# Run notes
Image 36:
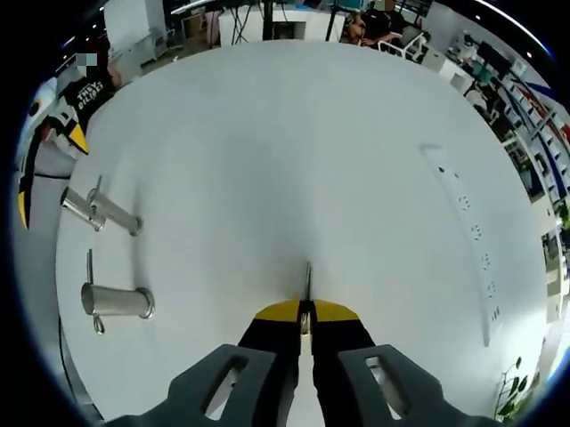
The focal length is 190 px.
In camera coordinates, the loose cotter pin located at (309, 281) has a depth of 12.5cm.
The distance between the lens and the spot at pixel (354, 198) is 15.6cm.
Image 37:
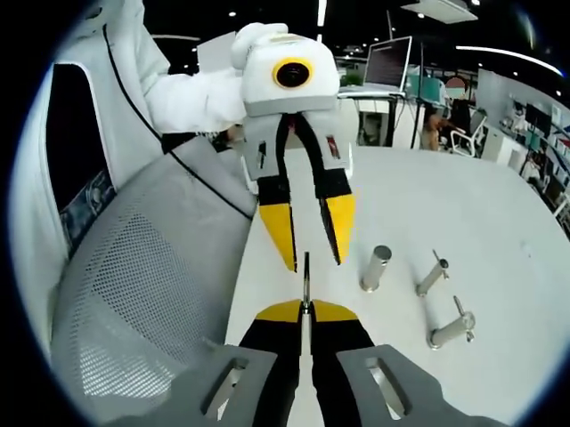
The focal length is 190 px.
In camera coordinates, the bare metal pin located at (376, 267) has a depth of 17.0cm.
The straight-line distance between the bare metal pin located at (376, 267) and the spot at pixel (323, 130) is 13.5cm.
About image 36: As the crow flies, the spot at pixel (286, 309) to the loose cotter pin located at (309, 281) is 3.1cm.
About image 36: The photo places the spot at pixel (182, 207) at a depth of 14.0cm.
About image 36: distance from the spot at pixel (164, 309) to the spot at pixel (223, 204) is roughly 10.0cm
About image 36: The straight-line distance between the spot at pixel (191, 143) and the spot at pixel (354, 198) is 17.1cm.
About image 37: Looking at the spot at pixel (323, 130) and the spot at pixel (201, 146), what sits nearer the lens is the spot at pixel (323, 130).
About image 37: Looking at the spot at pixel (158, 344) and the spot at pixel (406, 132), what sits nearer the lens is the spot at pixel (158, 344).
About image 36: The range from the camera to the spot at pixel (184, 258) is 12.5cm.
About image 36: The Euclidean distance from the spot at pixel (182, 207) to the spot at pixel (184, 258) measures 4.4cm.
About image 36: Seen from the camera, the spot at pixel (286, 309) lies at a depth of 10.0cm.
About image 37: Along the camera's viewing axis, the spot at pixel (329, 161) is 13.5cm out.
